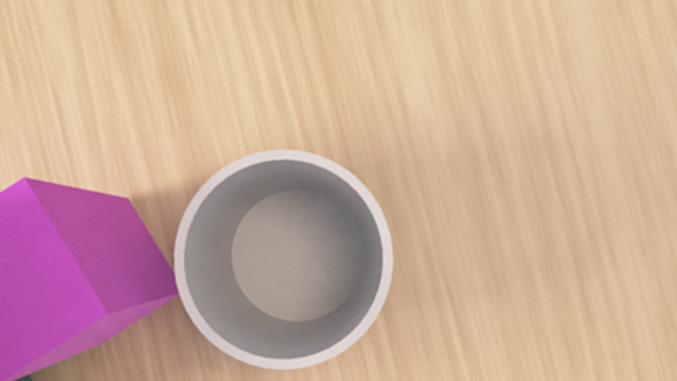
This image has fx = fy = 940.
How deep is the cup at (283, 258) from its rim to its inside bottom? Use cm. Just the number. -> 7.7
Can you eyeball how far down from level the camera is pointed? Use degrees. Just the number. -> 87
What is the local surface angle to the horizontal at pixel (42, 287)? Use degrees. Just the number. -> 0
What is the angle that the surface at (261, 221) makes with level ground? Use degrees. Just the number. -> 0
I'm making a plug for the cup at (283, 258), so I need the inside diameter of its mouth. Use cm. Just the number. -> 5.8
